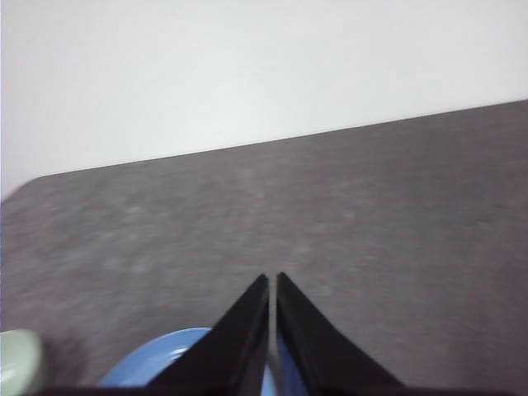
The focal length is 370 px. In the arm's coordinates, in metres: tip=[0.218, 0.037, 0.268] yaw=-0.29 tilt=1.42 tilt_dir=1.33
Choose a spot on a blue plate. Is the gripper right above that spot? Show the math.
Blue plate: pixel (142, 365)
Going straight down, the gripper lands: below the picture
Gap right in the picture ~ -0.215 m
Gap up in the picture ~ 0.169 m
Picture right, in the arm's axes = (cos(yaw), sin(yaw)) = (cos(-0.29), sin(-0.29)) = (0.958, -0.286)
Picture up, in the arm's axes = (-sin(yaw), cos(yaw)) = (0.286, 0.958)
Move = gap right * picture right + gap up * picture up = -0.215 * (0.958, -0.286) + 0.169 * (0.286, 0.958) = (-0.158, 0.223) m
Target = tip + move = (0.218, 0.037) + (-0.158, 0.223) = (0.060, 0.260) m
Length of the move = sqrt((-0.158)**2 + 0.223**2) = 0.273 m
Lined up (within 0.02 m)? 0.273 >= 0.02, so no
